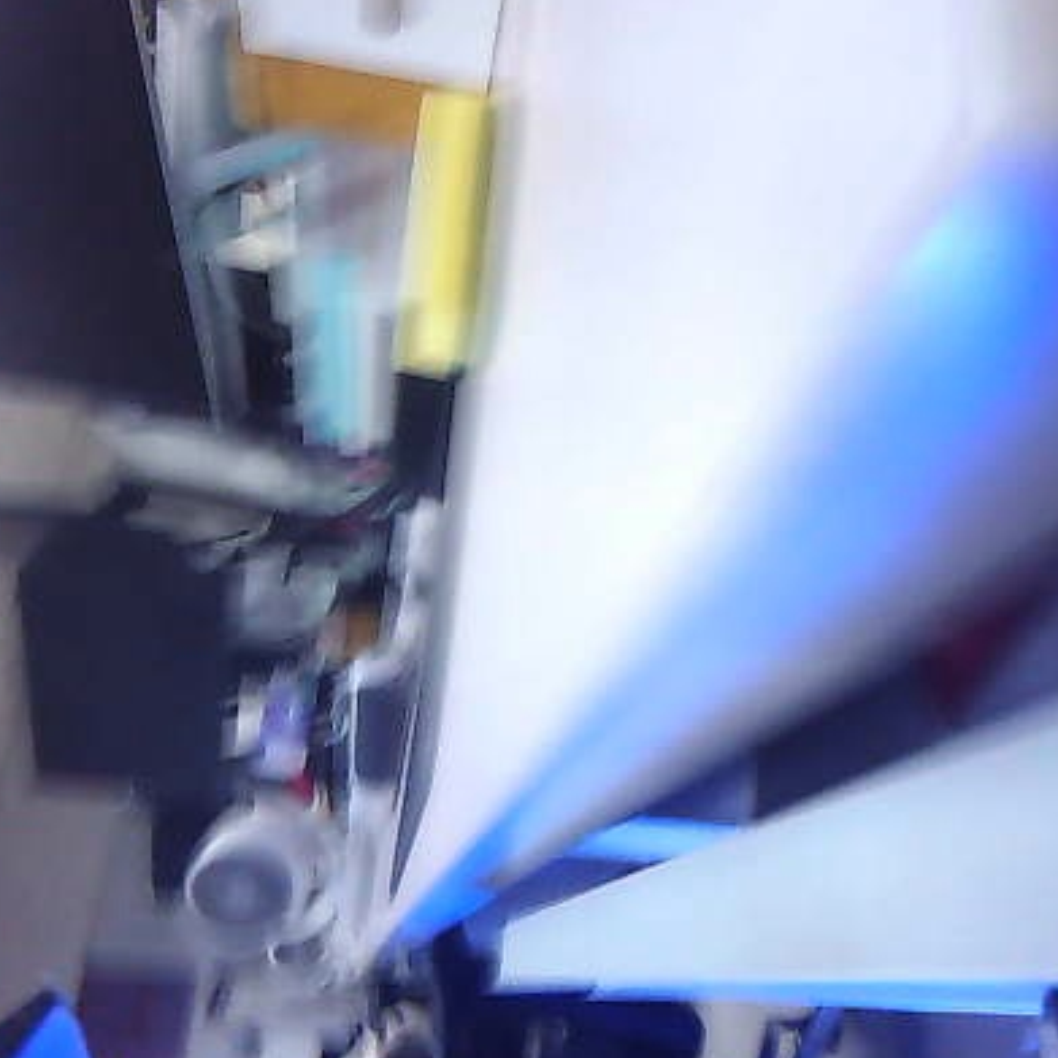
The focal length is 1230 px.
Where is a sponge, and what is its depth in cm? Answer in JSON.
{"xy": [447, 225], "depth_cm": 50.7}
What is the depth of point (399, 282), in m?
0.708
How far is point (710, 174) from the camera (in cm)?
11.0
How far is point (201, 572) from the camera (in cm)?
168.3
